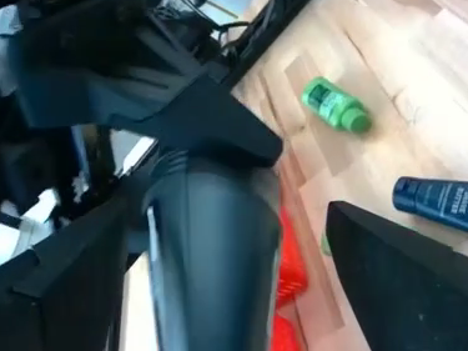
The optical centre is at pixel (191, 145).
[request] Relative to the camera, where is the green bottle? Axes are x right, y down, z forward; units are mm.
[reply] [151, -37, 410]
